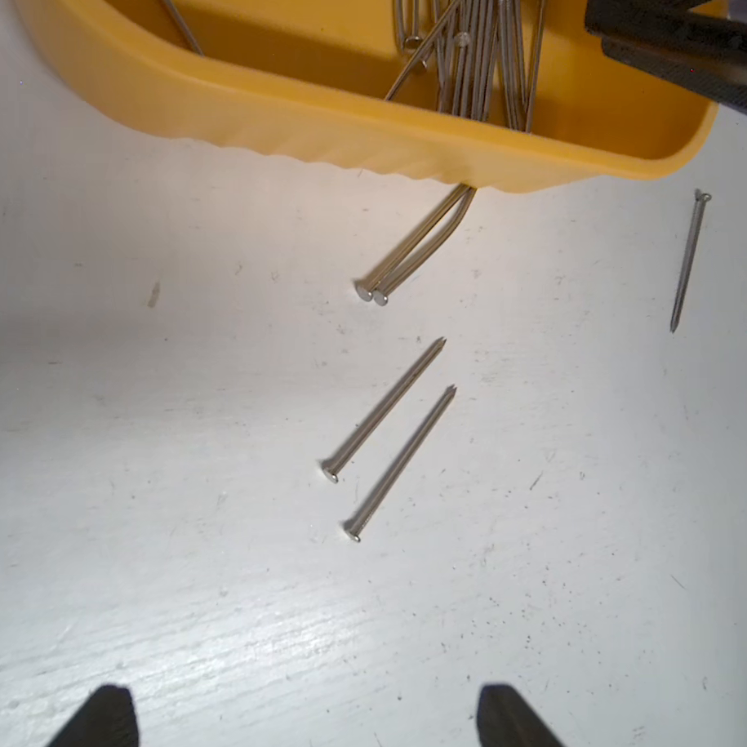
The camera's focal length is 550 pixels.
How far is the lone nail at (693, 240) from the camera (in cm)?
30.1
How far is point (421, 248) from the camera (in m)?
0.225
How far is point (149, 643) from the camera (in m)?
0.181
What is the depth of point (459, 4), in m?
0.221
